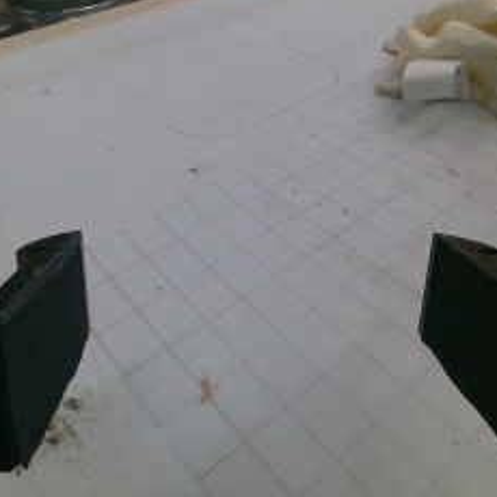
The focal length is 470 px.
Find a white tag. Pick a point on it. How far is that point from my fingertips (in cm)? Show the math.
Where the fingertips would meet: pixel (252, 264), depth ≈ 11.2 cm
White tag: pixel (433, 81), depth ≈ 30.5 cm
Ahead = object depth - fingertip depth = 30.5 - 11.2 = 19.3 cm
Right of the fingertips ≈ 13.7 cm
Down from the fingertips ≈ -10.8 cm
Total distance = √(ahead² + right² + down²) = √(19.3² + 13.7² + (-10.8)²) = 26.0 cm
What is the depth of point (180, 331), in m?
0.190
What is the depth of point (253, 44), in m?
0.419
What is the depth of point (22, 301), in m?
0.073
